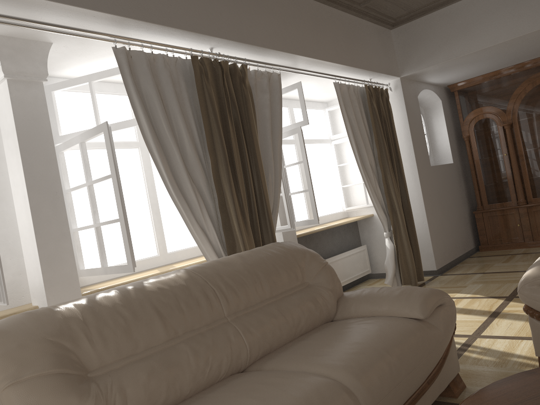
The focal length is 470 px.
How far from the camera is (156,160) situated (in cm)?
287

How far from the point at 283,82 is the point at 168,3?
6.22ft

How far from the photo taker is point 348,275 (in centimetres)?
539

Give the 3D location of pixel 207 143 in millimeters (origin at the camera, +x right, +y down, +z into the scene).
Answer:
(-414, -393, 3100)

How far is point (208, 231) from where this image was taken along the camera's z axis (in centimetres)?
308

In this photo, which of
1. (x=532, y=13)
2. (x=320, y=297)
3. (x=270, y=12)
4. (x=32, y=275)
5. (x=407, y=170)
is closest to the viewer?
(x=320, y=297)

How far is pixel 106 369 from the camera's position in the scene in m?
1.61

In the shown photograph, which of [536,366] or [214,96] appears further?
[214,96]

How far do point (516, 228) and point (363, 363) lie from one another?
509 cm

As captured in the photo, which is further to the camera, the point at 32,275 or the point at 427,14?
the point at 427,14

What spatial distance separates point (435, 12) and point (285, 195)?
9.02 ft

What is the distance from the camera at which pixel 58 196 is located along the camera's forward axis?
2.72m

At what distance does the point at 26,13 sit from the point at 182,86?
1.00 metres

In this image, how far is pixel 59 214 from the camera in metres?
2.71

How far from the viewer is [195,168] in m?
3.07

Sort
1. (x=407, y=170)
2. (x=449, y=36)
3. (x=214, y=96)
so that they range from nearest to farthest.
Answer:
1. (x=214, y=96)
2. (x=449, y=36)
3. (x=407, y=170)

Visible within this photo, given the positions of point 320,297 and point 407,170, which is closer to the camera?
point 320,297

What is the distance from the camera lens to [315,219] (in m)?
4.31

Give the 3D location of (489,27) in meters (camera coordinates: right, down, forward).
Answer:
(2.20, -1.76, 4.70)

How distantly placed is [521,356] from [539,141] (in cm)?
399

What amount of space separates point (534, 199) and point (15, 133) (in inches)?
228

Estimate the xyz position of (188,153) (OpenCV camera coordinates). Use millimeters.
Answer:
(-531, -321, 3046)

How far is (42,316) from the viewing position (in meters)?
1.63
